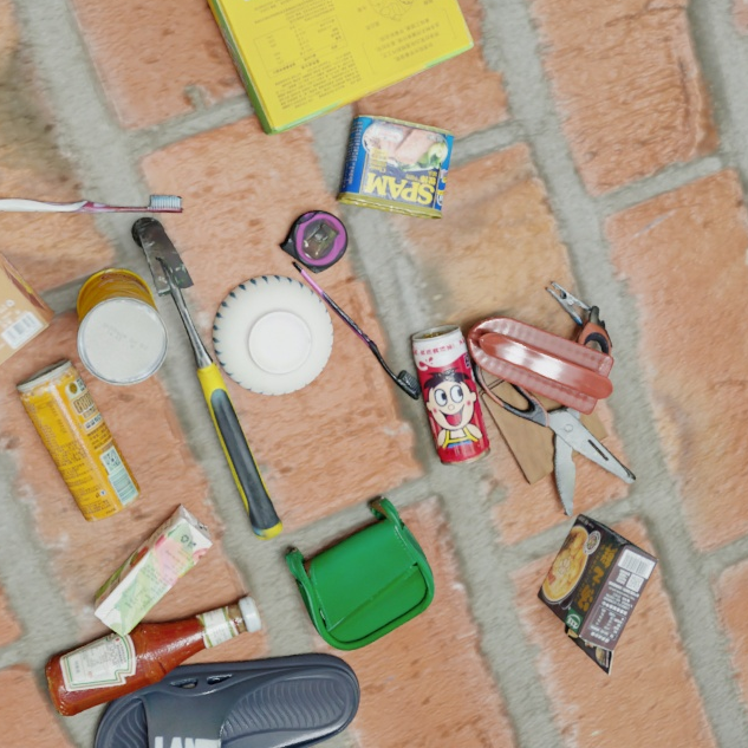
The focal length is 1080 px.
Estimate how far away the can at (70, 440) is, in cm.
100.4
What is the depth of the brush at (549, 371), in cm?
105.4
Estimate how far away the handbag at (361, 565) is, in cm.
108.2
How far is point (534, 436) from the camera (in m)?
1.12
